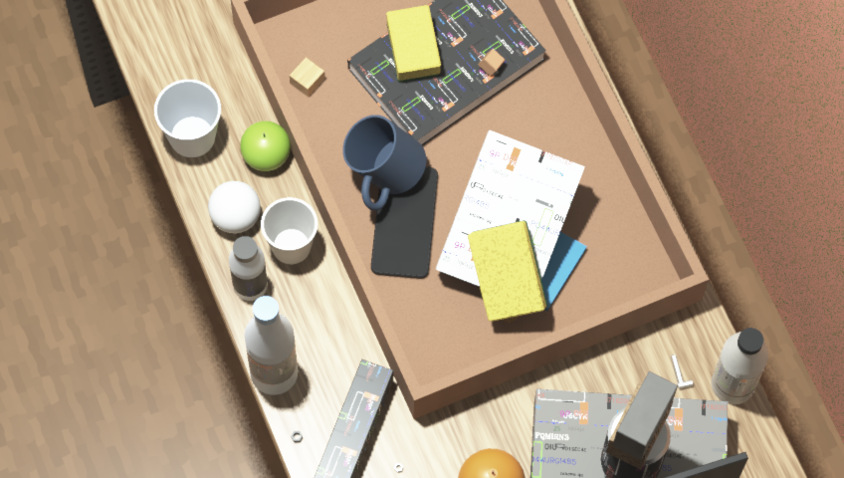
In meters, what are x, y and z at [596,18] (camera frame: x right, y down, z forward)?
(0.292, -0.369, 4.141)

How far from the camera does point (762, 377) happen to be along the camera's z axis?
3.907 metres

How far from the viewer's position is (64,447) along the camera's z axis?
3.849m

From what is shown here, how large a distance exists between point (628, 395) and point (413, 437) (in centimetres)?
27.2

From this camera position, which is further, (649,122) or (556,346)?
(649,122)

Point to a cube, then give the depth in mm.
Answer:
(491, 62), 3206 mm

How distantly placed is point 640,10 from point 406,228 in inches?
41.20

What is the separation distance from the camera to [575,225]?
3183mm

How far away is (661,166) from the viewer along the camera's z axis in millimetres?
4041

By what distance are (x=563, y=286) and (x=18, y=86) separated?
129.4 centimetres

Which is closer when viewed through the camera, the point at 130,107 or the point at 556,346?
the point at 556,346

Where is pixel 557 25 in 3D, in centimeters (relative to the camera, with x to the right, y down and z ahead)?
(17.9, -28.1, 325.7)

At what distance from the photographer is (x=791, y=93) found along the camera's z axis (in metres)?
3.494

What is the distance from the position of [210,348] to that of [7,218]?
40.0cm

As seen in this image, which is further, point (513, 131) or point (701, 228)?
point (701, 228)

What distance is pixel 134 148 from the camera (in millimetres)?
4040

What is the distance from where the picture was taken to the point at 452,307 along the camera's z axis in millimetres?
3139

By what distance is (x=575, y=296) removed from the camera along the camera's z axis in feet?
10.323
